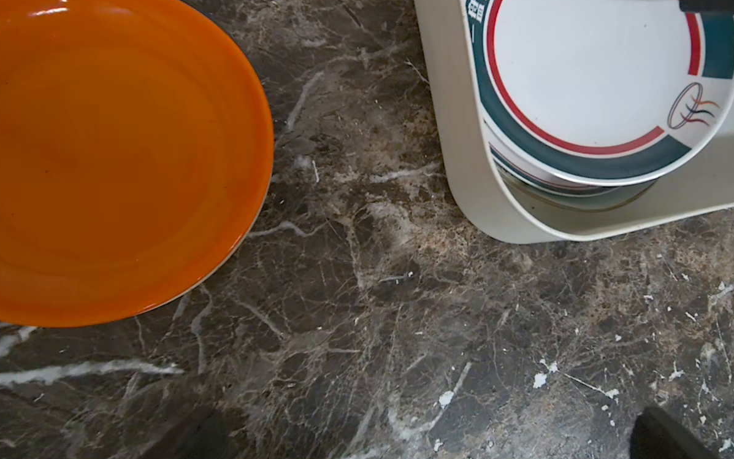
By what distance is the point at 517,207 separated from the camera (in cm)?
17.8

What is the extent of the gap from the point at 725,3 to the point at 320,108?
23.7cm

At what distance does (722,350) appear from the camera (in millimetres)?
282

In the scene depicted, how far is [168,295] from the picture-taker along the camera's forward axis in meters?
0.198

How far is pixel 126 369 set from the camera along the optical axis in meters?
0.221

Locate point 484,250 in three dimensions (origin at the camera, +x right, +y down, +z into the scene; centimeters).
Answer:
(7.7, 1.3, 25.9)

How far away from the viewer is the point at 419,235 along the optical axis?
0.253 metres

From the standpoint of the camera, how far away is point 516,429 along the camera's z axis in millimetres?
248

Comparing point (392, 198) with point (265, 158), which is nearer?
point (265, 158)

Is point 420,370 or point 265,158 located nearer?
point 265,158

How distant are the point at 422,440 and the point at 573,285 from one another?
135 mm

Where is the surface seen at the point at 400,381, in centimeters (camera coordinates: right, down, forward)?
(2.1, 8.0, 24.0)

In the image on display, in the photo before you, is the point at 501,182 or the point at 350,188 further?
the point at 350,188

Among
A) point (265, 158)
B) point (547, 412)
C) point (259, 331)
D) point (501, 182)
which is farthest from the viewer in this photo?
point (547, 412)

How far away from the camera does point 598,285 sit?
0.271m

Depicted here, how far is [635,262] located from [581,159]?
0.349ft

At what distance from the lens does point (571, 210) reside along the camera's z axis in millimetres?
249

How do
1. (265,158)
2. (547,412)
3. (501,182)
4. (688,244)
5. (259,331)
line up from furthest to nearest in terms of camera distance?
(688,244), (547,412), (259,331), (265,158), (501,182)

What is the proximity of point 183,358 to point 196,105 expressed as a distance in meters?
0.119

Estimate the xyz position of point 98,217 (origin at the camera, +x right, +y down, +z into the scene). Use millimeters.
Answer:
(-122, -6, 212)

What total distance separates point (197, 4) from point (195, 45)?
0.156 feet

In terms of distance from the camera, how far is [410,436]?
238 millimetres

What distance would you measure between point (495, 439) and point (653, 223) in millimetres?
148
